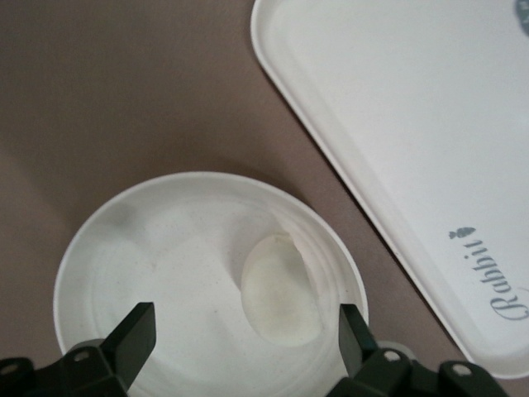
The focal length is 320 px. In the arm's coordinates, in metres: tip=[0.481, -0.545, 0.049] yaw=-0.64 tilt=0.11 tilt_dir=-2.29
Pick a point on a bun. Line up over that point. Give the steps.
Bun: at (281, 289)
Where the gripper would land: (249, 303)
Gap right in the image ≈ 0.019 m
Gap up in the image ≈ 0.009 m
Image right, in the arm's axes = (cos(yaw), sin(yaw)) = (cos(-0.64), sin(-0.64)) = (0.802, -0.597)
Image up, in the arm's axes = (-sin(yaw), cos(yaw)) = (0.597, 0.802)
Move = gap right * image right + gap up * image up = 0.019 * (0.802, -0.597) + 0.009 * (0.597, 0.802) = (0.021, -0.004) m
Goal = tip + move = (0.481, -0.545) + (0.021, -0.004) = (0.502, -0.549) m
Length of the move = sqrt(0.021^2 + (-0.004)^2) = 0.021 m
Lined up before the move (within 0.02 m)? 0.021 >= 0.02, so no
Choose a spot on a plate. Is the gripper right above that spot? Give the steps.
Plate: at (99, 240)
Where the gripper would land: (249, 303)
Gap right in the image ≈ -0.094 m
Gap up in the image ≈ 0.032 m
Image right, in the arm's axes = (cos(yaw), sin(yaw)) = (cos(-0.64), sin(-0.64)) = (0.802, -0.597)
Image up, in the arm's axes = (-sin(yaw), cos(yaw)) = (0.597, 0.802)
Move = gap right * image right + gap up * image up = -0.094 * (0.802, -0.597) + 0.032 * (0.597, 0.802) = (-0.056, 0.082) m
Goal = tip + move = (0.481, -0.545) + (-0.056, 0.082) = (0.425, -0.463) m
Length of the move = sqrt((-0.056)^2 + 0.082^2) = 0.099 m
Lined up (within 0.02 m)? 0.099 >= 0.02, so no
